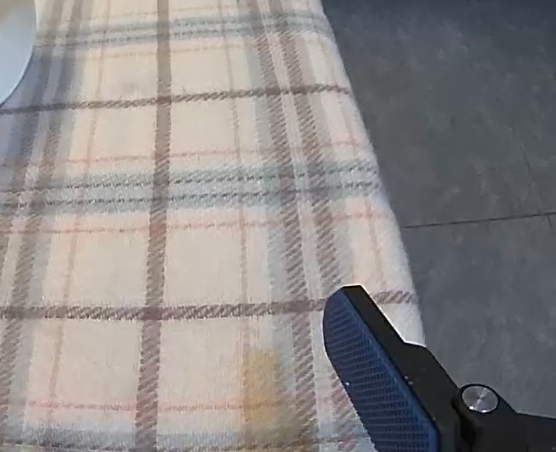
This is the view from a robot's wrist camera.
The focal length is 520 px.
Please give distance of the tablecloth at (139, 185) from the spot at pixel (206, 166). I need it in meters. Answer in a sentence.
As the crow flies, the tablecloth at (139, 185) to the spot at pixel (206, 166) is 0.026 m.

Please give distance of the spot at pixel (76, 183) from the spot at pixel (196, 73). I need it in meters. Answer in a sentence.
As the crow flies, the spot at pixel (76, 183) to the spot at pixel (196, 73) is 0.072 m.

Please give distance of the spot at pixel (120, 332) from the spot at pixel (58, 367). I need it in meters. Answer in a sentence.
As the crow flies, the spot at pixel (120, 332) to the spot at pixel (58, 367) is 0.022 m.

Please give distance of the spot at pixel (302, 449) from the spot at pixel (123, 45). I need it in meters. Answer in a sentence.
As the crow flies, the spot at pixel (302, 449) to the spot at pixel (123, 45) is 0.184 m.

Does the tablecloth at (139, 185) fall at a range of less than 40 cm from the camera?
yes

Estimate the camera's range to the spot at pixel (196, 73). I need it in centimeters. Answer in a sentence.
Seen from the camera, the spot at pixel (196, 73) lies at a depth of 21.2 cm.

